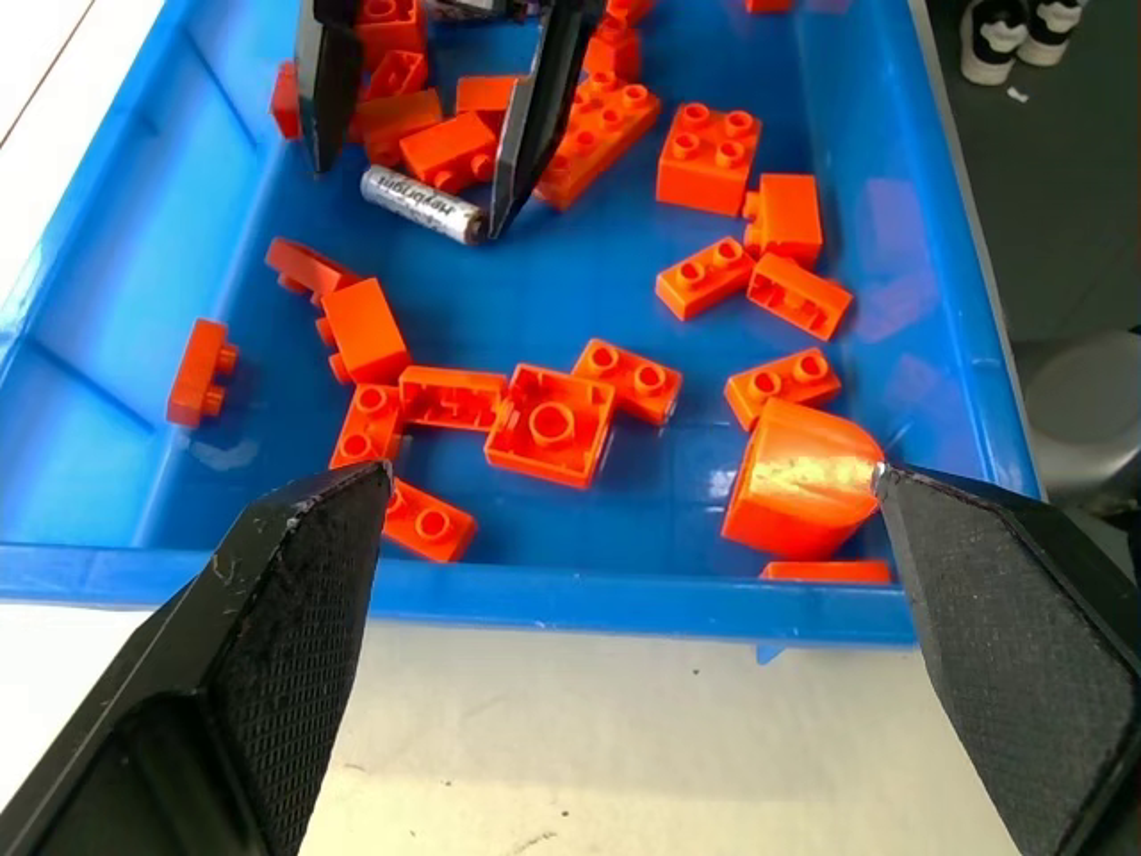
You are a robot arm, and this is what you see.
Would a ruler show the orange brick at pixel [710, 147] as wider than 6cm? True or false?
false

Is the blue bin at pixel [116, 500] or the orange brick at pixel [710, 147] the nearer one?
the blue bin

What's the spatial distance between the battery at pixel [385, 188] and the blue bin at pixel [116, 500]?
around 12.6cm

